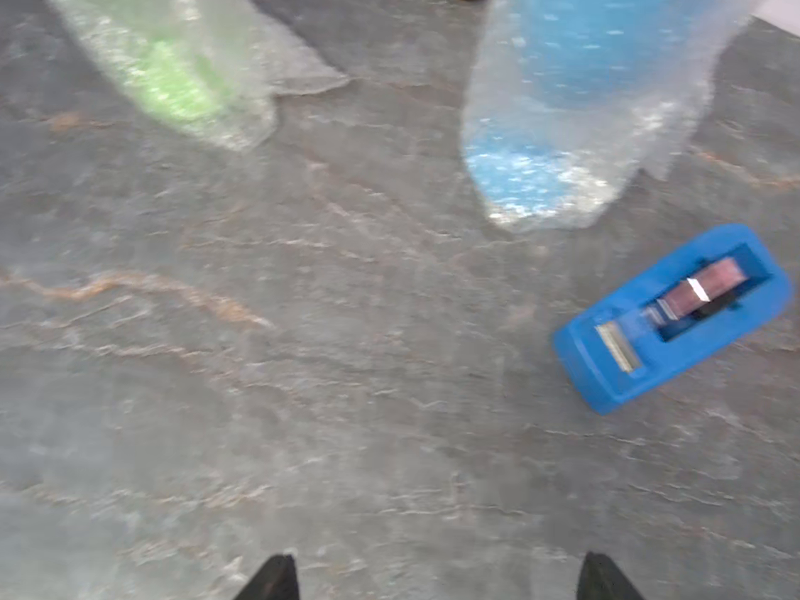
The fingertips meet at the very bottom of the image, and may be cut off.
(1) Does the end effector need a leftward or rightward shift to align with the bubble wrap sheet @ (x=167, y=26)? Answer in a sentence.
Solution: From the hand's current position, the bubble wrap sheet @ (x=167, y=26) is to the left.
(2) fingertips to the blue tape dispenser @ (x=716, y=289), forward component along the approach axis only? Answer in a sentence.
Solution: The approach depth from the fingertips to the blue tape dispenser @ (x=716, y=289) is about 15.9 centimeters.
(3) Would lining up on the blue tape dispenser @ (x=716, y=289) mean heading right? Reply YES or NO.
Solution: YES.
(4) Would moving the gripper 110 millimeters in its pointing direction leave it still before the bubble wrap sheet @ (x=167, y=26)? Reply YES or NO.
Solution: YES.
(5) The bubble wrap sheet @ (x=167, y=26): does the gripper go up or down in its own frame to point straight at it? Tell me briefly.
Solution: Go up.
